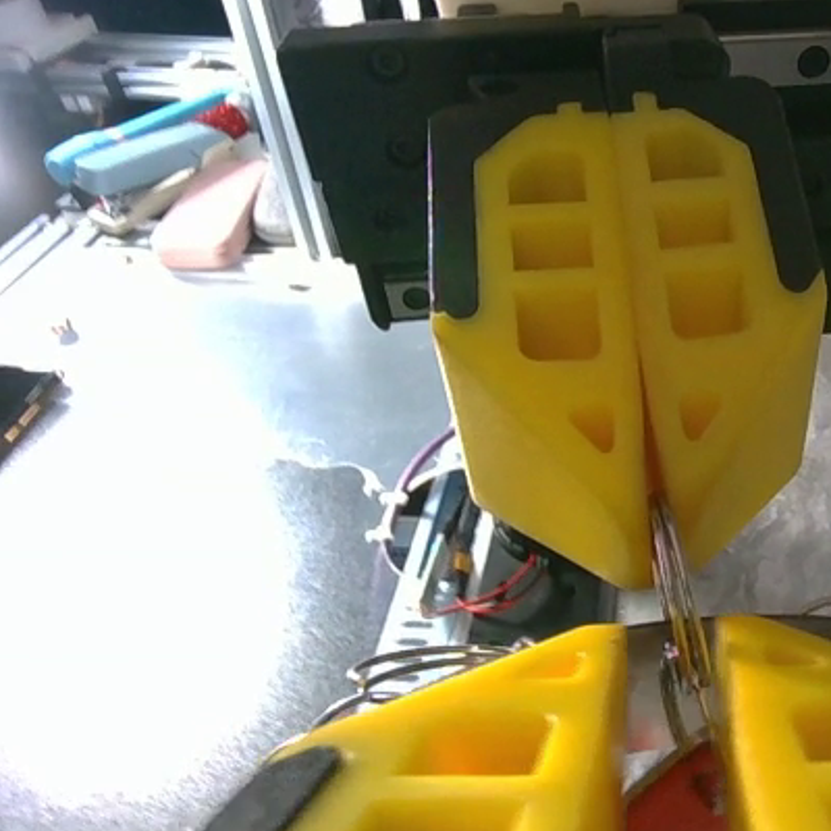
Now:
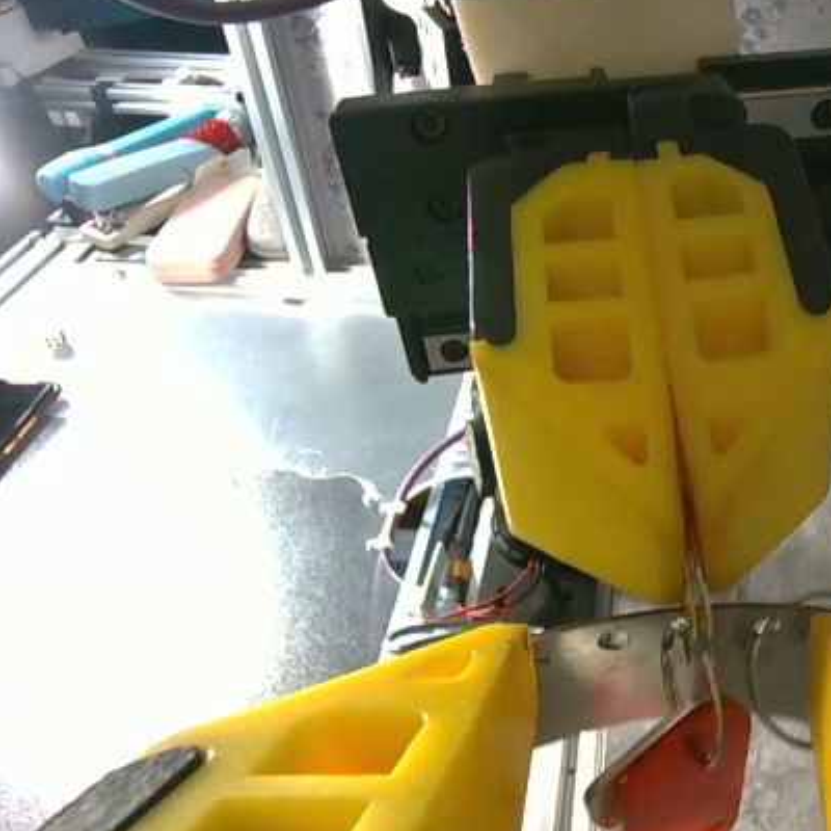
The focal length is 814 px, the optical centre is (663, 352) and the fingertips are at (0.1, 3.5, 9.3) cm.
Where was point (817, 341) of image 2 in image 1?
[796, 320]
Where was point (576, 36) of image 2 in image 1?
out of view
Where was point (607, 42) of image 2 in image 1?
out of view
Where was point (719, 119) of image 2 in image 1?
[701, 70]
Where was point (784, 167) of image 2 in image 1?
[767, 125]
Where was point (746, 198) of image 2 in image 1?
[726, 159]
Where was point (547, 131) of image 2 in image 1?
[515, 76]
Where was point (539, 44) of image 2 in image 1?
out of view
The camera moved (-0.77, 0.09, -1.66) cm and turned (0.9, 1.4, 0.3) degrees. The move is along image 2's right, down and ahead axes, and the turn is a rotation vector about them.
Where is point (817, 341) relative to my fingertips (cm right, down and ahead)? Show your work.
Match in image 1: (796, 320)
Lens distortion: small
Corrected for the turn = (796, 320) rotated by (-0.9, -1.4, -0.3) degrees = (775, 332)
Parallax in x = 775 - 817 = -42 px
Pixels from centre = 775 - 663 = 112 px
Depth = (focal length × move right - pixels from centre × move ahead) / parallax = (814 × (-0.77) - 112 × (-1.66)) / (-42) = (-626.78 - (-185.92)) / (-42) = -440.86 / (-42) = 10.5 cm
Right of the camera = (x - centre x) × depth / focal length = (817 - 663) × 10.5 / 814 = 2.0 cm
Down from the camera = (y - centre y) × depth / focal length = (341 - 352) × 10.5 / 814 = -0.1 cm
Offset = (right, down, depth) - fingertips = (2.0, -0.1, 10.5) - (0.1, 3.5, 9.3) = (1.9, -3.6, 1.2) cm
If I closed now, would that point be between the fingertips? no
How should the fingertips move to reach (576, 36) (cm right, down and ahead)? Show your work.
Match in image 1: out of view, so can't triangulate
Estimated depth ≈ 14.7 cm
Right of the camera = (x - centre x) × depth / focal length = (576 - 663) × 14.7 / 814 = -1.6 cm
Down from the camera = (y - centre y) × depth / focal length = (36 - 352) × 14.7 / 814 = -5.7 cm
Offset = (right, down, depth) - fingertips = (-1.6, -5.7, 14.7) - (0.1, 3.5, 9.3) = (-1.7, -9.2, 5.4) cm
If I closed now, would that point be between the fingertips? no
